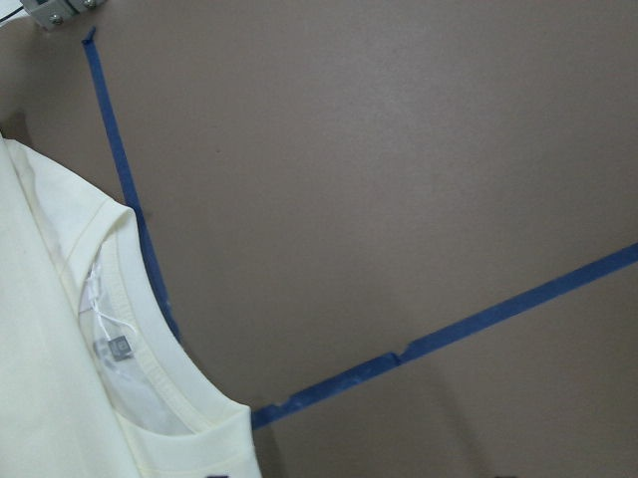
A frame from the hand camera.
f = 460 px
From the camera's viewpoint, the closer of the surface at (438,27) and the surface at (280,329) is the surface at (280,329).
Given the surface at (612,440) and the surface at (248,184), the farther one from the lens is the surface at (248,184).
From where the picture was taken, the surface at (418,275) is about eleven inches away.
The surface at (119,422) has a depth from the camera of twelve inches.
From the viewpoint of this photo, the surface at (541,356) is ten inches away.
